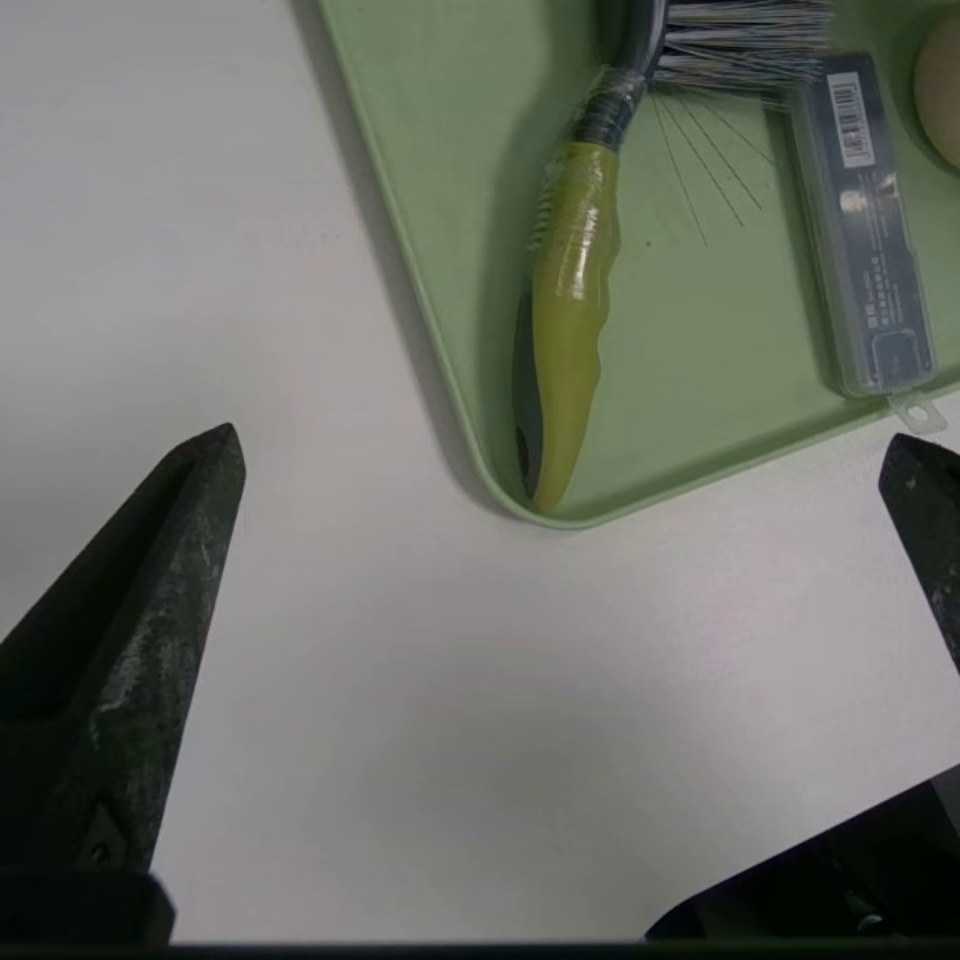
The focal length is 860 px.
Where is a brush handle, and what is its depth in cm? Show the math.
Location: (556, 358)
Opposite edges: (536, 508), (590, 143)
Apparent span = sqrt((590 - 536)^2 + (508 - 143)^2) = 369 px
Real span ≈ 11.6 cm
Distance = focal length * real span / apparent span = 860 * 11.6 / 369 = 27.0 cm
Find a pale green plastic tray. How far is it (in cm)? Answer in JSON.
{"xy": [468, 71], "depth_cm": 29.4}
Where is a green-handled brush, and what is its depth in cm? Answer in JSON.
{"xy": [740, 48], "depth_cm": 28.4}
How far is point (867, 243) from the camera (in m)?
0.310
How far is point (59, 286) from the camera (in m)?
0.266
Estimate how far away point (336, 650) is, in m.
0.284
